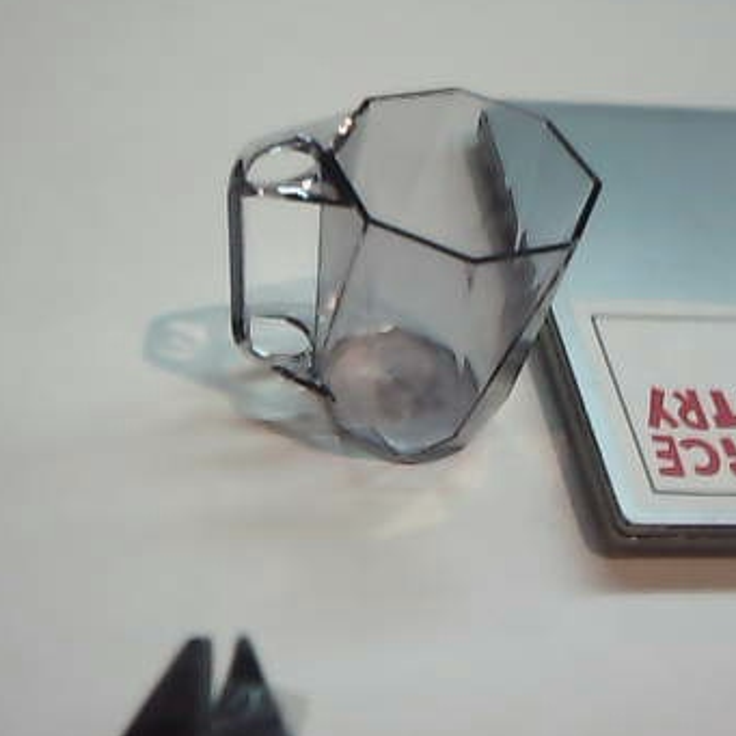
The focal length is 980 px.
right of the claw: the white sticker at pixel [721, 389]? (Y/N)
Y.
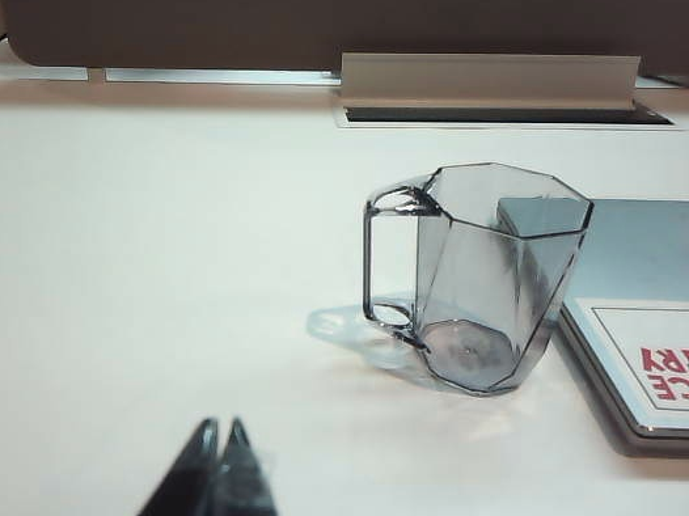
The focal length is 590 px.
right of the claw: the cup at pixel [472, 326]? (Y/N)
Y.
